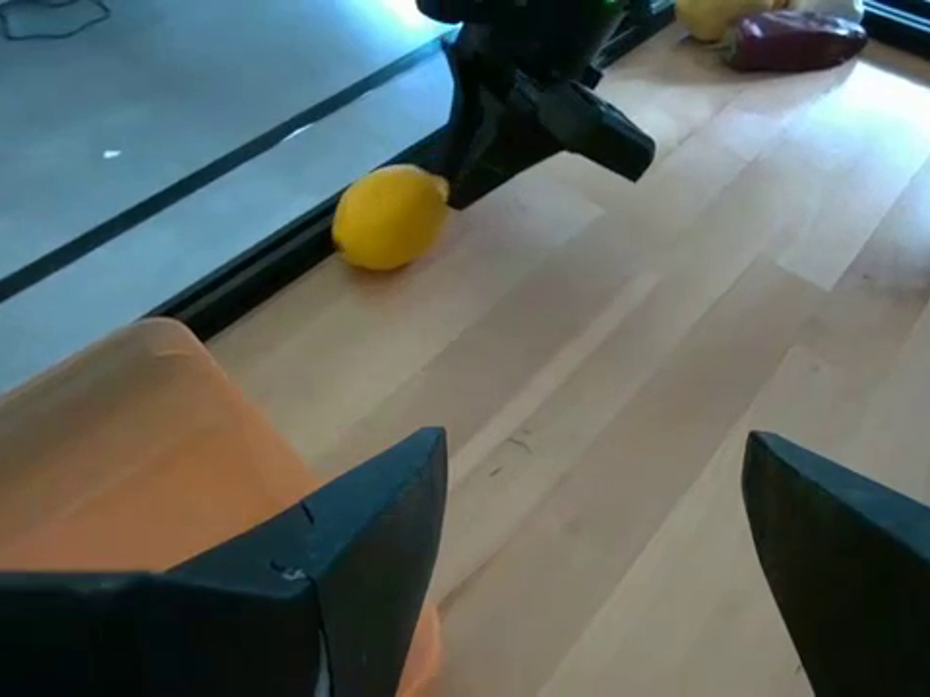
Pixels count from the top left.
From the camera's view, relative to the yellow lemon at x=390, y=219, the pepper is on the right.
the on-screen vertical direction for getting the yellow lemon to the pepper is up
